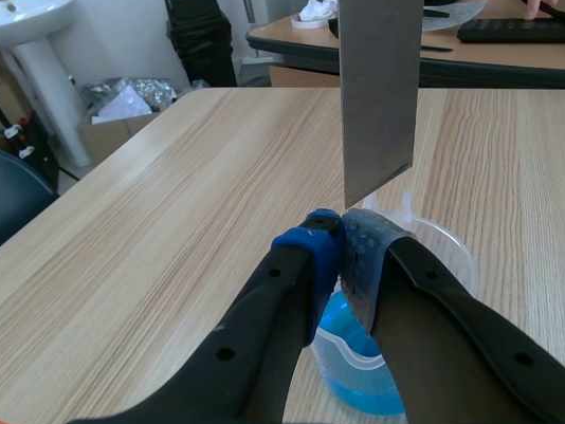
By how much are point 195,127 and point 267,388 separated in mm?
555

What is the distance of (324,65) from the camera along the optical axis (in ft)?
2.572

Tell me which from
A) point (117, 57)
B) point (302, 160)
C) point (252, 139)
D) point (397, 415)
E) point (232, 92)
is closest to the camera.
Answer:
point (397, 415)

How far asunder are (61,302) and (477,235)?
0.354 m

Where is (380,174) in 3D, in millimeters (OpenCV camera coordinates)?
(37, -14, 155)

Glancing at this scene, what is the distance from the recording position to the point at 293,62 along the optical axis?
851 mm

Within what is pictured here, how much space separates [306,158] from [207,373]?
1.388ft

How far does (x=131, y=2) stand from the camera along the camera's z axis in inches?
76.80

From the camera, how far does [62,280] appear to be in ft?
1.244

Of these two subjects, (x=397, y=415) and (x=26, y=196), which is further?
(x=26, y=196)

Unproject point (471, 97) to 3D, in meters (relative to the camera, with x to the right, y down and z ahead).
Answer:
(0.243, -0.147, 0.529)

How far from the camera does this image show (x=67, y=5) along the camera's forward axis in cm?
171.9

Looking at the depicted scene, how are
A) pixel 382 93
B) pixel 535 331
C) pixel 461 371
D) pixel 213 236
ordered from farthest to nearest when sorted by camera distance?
pixel 213 236
pixel 535 331
pixel 382 93
pixel 461 371

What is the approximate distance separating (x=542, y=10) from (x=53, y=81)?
5.887ft

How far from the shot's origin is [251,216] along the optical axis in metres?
0.408

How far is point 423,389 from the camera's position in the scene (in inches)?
3.38

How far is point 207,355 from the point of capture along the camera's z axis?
68 mm

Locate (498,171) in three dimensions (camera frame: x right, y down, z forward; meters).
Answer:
(0.210, -0.039, 0.396)

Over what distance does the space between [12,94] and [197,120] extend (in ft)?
5.159

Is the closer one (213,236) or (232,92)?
(213,236)

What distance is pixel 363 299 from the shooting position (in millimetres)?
116

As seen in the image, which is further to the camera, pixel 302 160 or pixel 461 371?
pixel 302 160

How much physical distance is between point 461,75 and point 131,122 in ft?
4.838
